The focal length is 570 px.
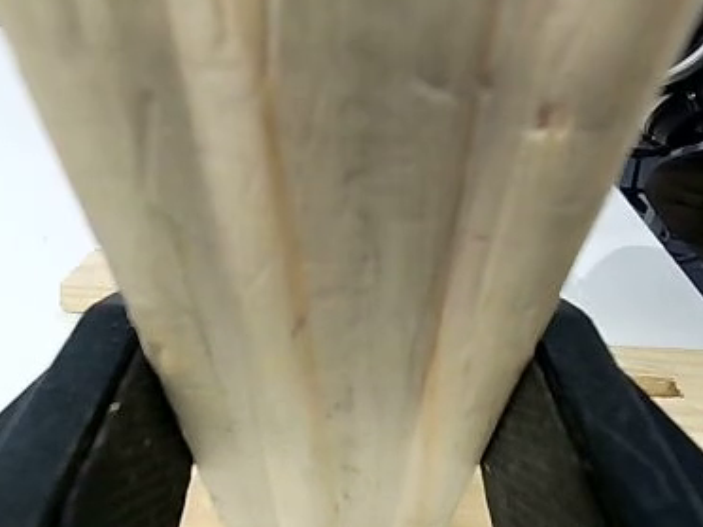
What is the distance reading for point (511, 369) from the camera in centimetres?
6.6

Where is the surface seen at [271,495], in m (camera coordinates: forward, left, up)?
(0.082, 0.011, -0.032)

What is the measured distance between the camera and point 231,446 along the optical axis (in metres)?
0.075

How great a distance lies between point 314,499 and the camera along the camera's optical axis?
0.081 metres

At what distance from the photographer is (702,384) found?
0.275m

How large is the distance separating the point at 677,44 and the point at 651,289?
0.352 m

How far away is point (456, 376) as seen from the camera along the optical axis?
64 millimetres

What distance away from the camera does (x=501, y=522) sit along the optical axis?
7.8 centimetres

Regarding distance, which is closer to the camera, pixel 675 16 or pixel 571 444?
pixel 675 16

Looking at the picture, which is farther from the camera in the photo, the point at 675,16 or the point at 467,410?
the point at 467,410

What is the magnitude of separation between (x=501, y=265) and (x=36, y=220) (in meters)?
0.363

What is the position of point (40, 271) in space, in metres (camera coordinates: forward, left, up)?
(0.314, 0.169, -0.004)

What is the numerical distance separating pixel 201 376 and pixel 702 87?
1.067 feet

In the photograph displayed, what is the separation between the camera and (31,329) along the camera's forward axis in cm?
28.0

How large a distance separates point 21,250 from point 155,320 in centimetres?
31.5

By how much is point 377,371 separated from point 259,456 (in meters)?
0.023

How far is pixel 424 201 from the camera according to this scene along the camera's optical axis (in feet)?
0.164

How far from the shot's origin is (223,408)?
2.71 inches

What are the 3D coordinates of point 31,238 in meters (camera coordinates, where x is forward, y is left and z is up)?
(0.335, 0.187, 0.015)

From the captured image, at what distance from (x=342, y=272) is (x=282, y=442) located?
0.029 meters
